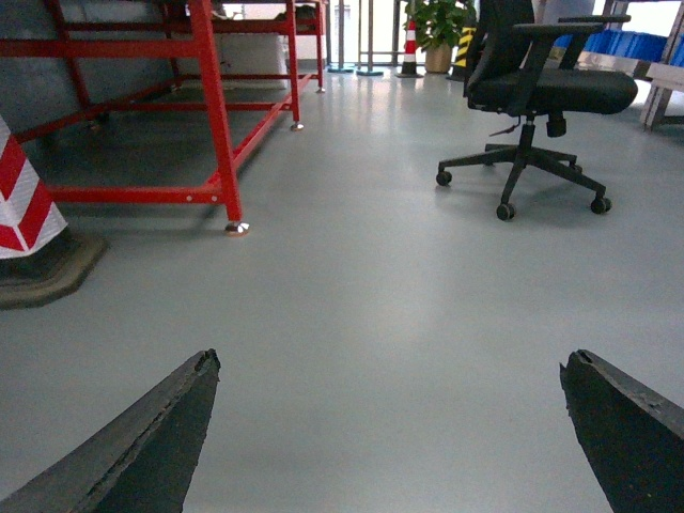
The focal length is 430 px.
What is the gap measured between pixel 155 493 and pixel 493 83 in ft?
5.56

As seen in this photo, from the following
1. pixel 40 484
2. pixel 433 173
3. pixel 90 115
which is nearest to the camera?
pixel 40 484

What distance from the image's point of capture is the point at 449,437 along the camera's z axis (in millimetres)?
758

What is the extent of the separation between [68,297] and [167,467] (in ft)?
4.13

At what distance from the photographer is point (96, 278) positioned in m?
1.21

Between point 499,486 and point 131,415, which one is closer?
point 131,415

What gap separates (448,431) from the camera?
2.524 ft

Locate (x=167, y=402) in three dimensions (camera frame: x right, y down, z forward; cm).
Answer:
(-3.5, 2.6, 8.1)

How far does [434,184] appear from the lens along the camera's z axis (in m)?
1.85

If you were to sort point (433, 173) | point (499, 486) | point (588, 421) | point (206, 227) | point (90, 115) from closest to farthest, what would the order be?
point (588, 421)
point (499, 486)
point (206, 227)
point (433, 173)
point (90, 115)

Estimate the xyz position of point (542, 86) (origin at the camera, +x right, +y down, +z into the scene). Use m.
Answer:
(0.650, -0.604, 1.426)

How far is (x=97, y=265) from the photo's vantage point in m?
1.26

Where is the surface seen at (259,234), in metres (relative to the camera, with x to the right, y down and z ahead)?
(-0.302, -0.103, 1.437)

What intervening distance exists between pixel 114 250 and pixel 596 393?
4.873ft

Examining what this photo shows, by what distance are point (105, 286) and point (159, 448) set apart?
125.9cm

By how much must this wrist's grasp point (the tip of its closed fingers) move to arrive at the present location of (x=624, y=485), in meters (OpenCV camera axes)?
(0.043, 0.019, -0.021)

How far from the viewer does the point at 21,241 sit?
3.570 ft

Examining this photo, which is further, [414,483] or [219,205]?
[219,205]

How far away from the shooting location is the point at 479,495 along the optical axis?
66.9 centimetres

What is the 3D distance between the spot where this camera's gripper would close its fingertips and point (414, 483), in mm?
679

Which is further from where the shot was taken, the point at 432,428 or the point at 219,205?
the point at 219,205

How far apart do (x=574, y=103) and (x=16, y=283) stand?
1760 mm

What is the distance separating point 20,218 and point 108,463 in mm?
1308

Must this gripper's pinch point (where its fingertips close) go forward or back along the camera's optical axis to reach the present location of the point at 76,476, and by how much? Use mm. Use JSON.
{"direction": "back", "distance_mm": 36}

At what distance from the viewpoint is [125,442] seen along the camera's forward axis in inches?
2.80

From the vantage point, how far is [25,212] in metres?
1.10

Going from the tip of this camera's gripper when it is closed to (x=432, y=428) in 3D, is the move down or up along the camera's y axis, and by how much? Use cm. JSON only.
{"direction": "down", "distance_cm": 27.4}
